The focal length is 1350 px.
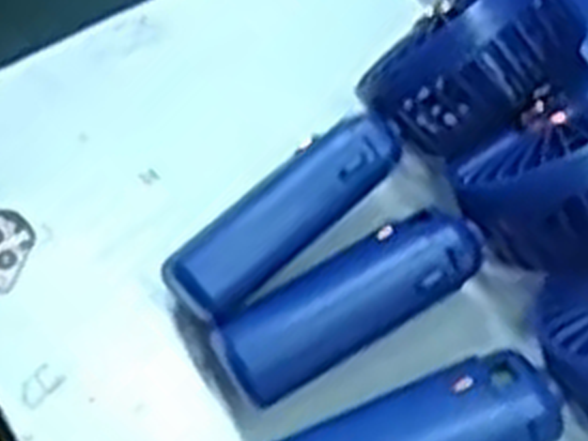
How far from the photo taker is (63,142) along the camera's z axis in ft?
1.804

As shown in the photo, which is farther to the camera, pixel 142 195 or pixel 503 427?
pixel 142 195

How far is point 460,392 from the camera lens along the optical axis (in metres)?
0.426

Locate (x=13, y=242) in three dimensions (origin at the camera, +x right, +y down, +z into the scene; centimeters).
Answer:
(-10.5, 0.8, 52.2)

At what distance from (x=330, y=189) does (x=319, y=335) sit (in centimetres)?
5.6

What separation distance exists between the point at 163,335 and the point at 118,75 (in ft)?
0.440

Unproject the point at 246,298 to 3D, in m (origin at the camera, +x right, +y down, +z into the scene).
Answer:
(-0.016, 0.027, 0.468)

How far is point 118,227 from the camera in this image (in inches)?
20.70

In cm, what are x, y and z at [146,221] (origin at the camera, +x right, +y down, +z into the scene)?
(-5.6, 0.0, 52.8)

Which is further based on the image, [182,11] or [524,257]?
[182,11]

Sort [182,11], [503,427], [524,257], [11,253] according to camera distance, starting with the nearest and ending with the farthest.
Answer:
[503,427], [524,257], [11,253], [182,11]

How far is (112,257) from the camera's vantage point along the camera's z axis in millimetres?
519

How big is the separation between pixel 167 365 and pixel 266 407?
53 millimetres

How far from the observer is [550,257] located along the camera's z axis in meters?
0.463

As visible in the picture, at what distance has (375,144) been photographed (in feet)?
1.557

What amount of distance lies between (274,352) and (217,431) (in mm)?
45

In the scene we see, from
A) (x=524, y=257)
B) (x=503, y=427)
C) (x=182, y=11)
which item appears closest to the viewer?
(x=503, y=427)

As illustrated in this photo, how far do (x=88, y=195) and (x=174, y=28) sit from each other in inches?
3.91

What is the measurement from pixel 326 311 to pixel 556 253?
85 mm

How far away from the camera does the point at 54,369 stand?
0.487 meters

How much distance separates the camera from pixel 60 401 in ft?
1.575

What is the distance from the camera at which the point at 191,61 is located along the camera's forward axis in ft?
1.924

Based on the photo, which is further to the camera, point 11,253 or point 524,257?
point 11,253
